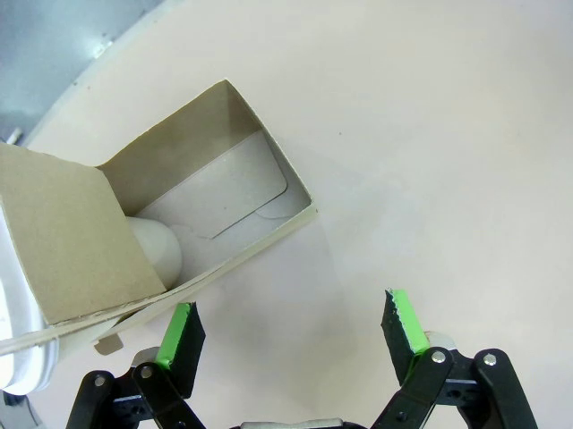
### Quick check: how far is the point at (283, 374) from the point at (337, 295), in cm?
7.8cm

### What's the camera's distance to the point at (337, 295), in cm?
23.8cm

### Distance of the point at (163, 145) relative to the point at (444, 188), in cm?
20.5cm

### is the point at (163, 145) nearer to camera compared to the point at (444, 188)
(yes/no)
yes

